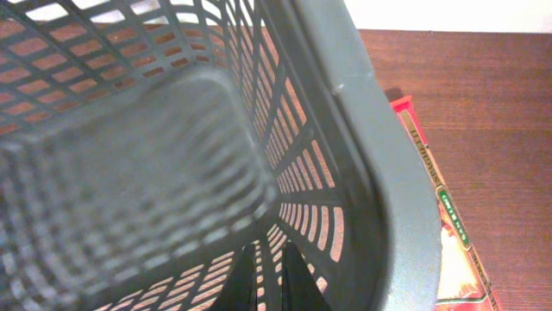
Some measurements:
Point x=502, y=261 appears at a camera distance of 0.363 meters.
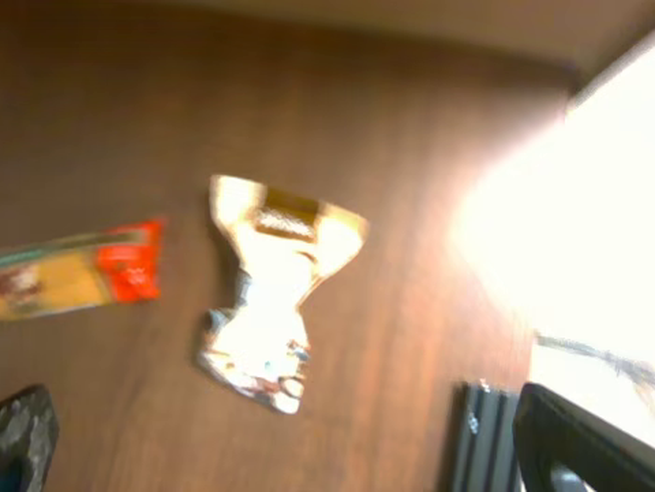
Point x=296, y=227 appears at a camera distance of 0.443 meters.
